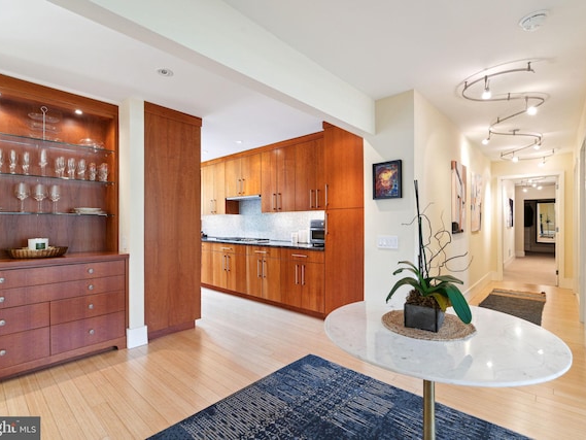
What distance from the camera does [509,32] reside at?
2058 millimetres

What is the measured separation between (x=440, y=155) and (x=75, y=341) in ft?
13.8

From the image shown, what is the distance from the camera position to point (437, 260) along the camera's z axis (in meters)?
3.43

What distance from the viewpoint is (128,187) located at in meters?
3.15

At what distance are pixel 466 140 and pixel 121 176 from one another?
4706mm

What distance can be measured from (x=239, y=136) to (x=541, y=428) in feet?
14.1

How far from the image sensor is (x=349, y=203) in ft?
11.9

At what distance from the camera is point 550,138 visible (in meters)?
4.68

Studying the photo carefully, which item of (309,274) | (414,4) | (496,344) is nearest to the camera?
(496,344)

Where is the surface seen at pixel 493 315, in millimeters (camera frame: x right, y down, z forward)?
(991, 472, 1489)

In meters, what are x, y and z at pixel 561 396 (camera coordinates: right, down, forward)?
(1.97, 1.29, 2.20)

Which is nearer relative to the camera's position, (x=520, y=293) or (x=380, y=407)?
(x=380, y=407)

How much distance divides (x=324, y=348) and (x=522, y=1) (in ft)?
10.0

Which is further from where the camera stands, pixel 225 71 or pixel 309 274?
pixel 309 274

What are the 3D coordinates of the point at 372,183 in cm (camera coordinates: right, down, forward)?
(84, -38, 321)

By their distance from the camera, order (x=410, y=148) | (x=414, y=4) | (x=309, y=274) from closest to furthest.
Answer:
(x=414, y=4) → (x=410, y=148) → (x=309, y=274)

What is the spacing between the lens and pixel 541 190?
34.5 feet

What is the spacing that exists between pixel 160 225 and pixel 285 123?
6.34 ft

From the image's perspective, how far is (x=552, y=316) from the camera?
3.99m

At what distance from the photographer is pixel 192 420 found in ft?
6.50

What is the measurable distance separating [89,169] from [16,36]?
4.56ft

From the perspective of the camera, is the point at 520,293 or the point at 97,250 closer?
the point at 97,250

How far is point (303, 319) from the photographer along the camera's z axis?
157 inches
